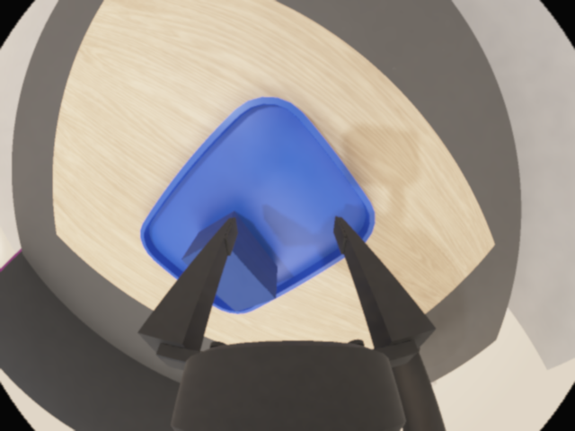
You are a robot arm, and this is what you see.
**depth of the block at (241, 268)
(a) 0.076 m
(b) 0.332 m
(c) 0.036 m
(d) 0.159 m**
(d) 0.159 m

**Depth to the tray at (263, 195), please.
(a) 0.116 m
(b) 0.179 m**
(b) 0.179 m

**Distance from camera: which is greater, point (147, 241) or point (238, 13)?
(a) point (238, 13)
(b) point (147, 241)**
(b) point (147, 241)

**depth from camera for point (454, 162)
(a) 0.362 m
(b) 0.164 m
(c) 0.244 m
(d) 0.539 m**
(b) 0.164 m

**Calculate the distance from point (274, 178) to the tray at (263, 195).**
0.018 m

**Distance from camera: which is greater, point (281, 136) or point (445, 222)?
(a) point (281, 136)
(b) point (445, 222)**
(b) point (445, 222)

